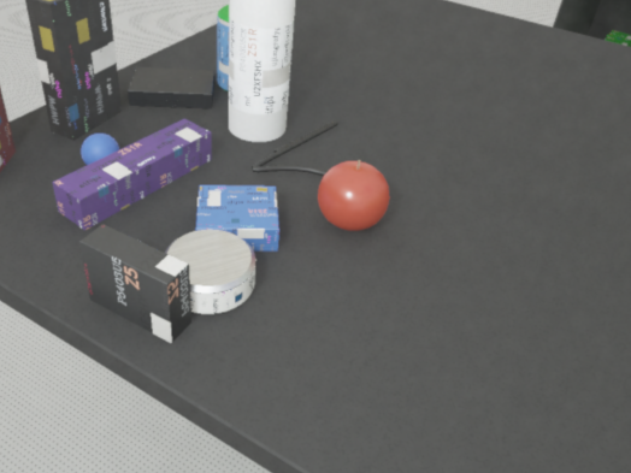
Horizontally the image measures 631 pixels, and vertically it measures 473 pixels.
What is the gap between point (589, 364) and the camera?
1.822 ft

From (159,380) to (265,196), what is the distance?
230mm

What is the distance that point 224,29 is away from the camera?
2.680ft

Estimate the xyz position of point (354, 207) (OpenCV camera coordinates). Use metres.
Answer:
(0.039, -0.029, 0.620)

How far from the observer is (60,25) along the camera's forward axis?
0.659 meters

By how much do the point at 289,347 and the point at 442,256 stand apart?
8.02 inches

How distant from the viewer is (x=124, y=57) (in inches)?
92.32

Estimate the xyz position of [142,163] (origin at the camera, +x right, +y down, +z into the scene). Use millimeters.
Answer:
(-187, -79, 654)

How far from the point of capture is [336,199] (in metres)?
0.622

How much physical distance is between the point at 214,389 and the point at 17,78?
2.035m

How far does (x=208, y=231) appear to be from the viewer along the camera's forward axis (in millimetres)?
587

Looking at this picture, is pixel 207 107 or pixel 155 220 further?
pixel 207 107

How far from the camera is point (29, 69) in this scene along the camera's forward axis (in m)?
2.201

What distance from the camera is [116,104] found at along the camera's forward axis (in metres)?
0.792

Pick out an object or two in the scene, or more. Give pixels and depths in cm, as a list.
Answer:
- bottle (261, 22): 68.2 cm
- box (131, 173): 64.0 cm
- ball (98, 147): 67.4 cm

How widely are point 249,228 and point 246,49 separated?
0.233 meters
